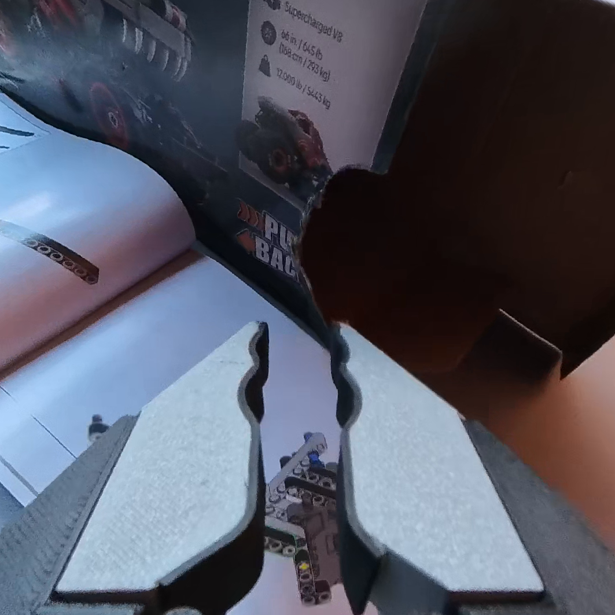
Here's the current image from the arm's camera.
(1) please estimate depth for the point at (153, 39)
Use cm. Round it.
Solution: 19 centimeters
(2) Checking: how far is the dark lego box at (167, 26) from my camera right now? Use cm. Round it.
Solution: 18 centimeters
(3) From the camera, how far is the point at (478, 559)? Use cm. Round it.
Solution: 6 centimeters
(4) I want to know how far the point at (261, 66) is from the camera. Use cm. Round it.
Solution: 16 centimeters
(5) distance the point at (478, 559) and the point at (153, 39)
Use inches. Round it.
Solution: 8 inches
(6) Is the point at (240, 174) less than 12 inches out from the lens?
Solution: Yes
